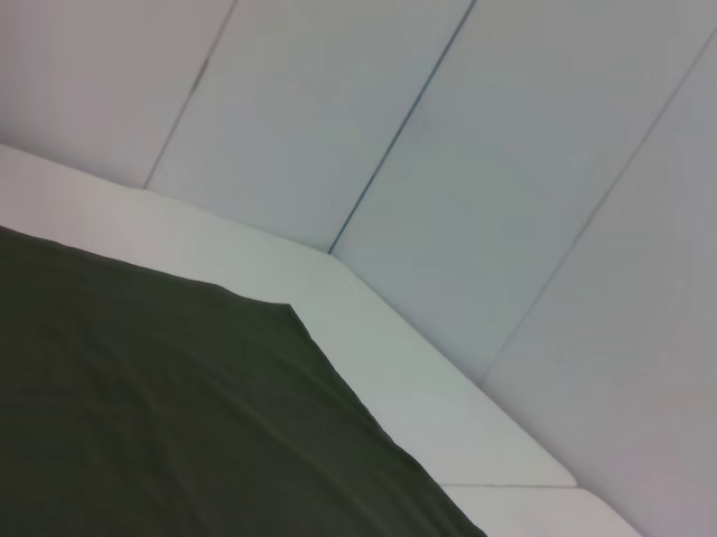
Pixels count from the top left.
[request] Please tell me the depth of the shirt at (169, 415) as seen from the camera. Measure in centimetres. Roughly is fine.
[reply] 48 cm.
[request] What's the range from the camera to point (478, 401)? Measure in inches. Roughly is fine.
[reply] 36 in.
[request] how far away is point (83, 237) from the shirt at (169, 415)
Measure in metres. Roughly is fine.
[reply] 0.27 m.
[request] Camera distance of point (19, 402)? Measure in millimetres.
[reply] 405 mm.
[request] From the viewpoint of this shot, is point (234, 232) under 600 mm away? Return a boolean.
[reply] False
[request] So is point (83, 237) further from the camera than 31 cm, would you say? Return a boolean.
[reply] True
